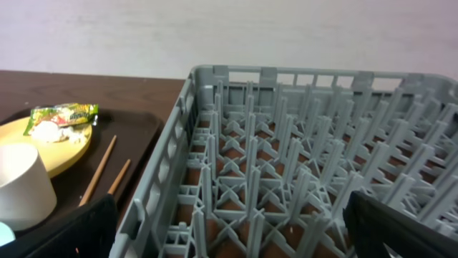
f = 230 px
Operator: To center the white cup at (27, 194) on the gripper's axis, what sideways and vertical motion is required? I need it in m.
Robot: Shift 0.221 m left and 0.101 m down.
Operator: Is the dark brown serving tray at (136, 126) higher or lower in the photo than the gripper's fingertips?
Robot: The dark brown serving tray at (136, 126) is higher in the photo.
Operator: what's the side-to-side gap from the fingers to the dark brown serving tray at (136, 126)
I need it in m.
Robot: 0.177 m left or so.
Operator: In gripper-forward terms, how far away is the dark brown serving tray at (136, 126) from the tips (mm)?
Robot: About 336 mm along the axis.
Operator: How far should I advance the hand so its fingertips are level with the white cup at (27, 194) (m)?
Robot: Something like 0.127 m.
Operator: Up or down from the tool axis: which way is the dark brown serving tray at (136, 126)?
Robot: Move down.
